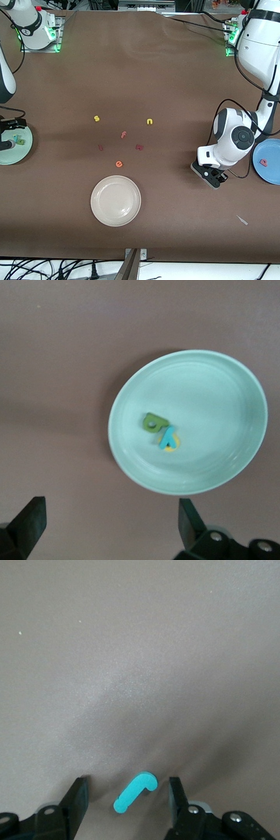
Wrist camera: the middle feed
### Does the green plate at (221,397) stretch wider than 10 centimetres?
Yes.

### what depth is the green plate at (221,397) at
28.8 centimetres.

